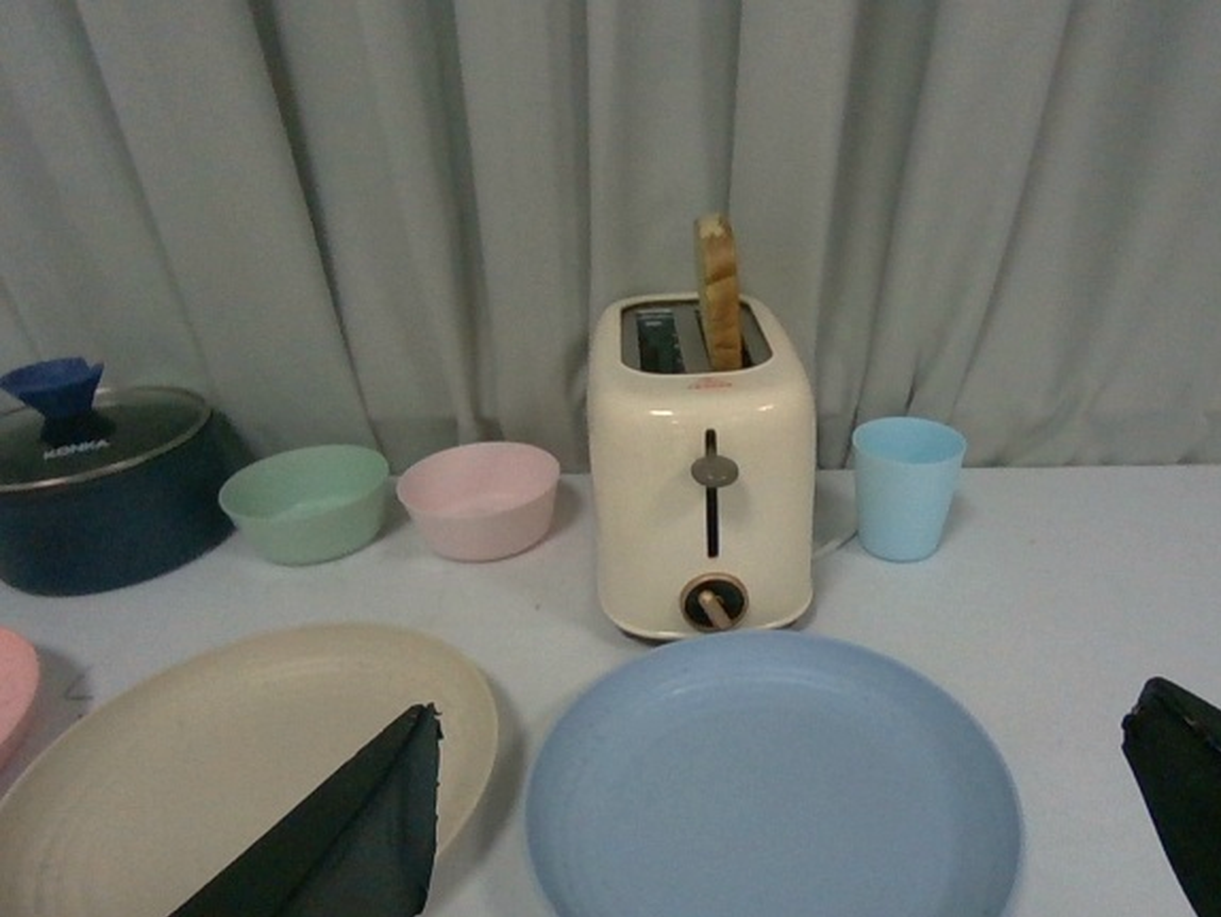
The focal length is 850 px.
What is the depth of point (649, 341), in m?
0.560
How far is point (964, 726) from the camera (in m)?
0.427
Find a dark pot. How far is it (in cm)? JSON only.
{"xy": [111, 484], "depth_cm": 56.3}
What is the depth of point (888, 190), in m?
0.607
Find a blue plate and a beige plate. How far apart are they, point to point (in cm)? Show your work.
Blue plate: pixel (773, 824), depth ≈ 40.4 cm
Beige plate: pixel (166, 781), depth ≈ 43.0 cm
Offset across the image ≈ 30.8 cm
Depth offset = 43.0 - 40.4 = 2.6 cm
Total distance = √(offset across the image² + depth offset²) = √(30.8² + 2.6²) = 30.9 cm
